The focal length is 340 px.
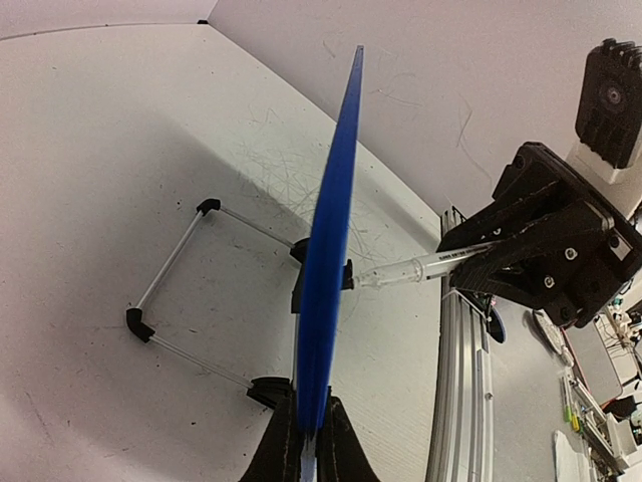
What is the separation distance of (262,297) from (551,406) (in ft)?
2.086

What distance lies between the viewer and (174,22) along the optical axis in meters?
0.604

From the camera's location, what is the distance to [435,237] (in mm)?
640

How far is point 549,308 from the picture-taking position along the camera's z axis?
0.161m

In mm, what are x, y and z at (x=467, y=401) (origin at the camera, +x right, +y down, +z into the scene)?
(192, 206, 359)

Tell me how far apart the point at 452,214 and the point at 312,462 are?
0.748 m

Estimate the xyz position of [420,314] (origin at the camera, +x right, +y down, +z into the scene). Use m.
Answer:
(0.146, 0.108, 0.437)

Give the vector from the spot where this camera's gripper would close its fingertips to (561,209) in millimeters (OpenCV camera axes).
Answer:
(121, -64, 42)

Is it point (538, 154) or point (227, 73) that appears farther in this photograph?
point (227, 73)

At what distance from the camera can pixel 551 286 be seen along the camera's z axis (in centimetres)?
15.2

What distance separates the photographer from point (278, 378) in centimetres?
25.2

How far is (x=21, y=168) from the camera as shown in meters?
0.215

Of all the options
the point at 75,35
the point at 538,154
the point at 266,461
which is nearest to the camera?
the point at 266,461

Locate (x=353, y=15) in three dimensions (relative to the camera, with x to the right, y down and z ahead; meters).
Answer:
(0.088, -0.467, 0.624)

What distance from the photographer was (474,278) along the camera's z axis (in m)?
0.141

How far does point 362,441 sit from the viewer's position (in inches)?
10.16

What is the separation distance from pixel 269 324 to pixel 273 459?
227 millimetres

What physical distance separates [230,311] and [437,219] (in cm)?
57.1

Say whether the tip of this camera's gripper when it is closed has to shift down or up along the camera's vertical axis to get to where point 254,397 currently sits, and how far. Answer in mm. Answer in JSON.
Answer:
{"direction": "down", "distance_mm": 68}

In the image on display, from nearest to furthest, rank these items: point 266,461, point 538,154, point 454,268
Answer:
point 266,461 → point 454,268 → point 538,154

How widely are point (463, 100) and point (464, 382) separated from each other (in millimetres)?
548

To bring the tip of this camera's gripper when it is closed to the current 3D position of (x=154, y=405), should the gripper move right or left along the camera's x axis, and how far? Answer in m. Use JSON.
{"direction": "left", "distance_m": 0.102}

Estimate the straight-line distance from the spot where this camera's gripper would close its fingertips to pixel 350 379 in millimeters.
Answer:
224

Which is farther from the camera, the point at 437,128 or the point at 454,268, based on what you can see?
the point at 437,128

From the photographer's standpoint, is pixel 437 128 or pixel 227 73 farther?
pixel 437 128

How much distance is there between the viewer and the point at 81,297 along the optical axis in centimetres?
19.7

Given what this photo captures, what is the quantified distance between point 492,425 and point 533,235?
356 millimetres
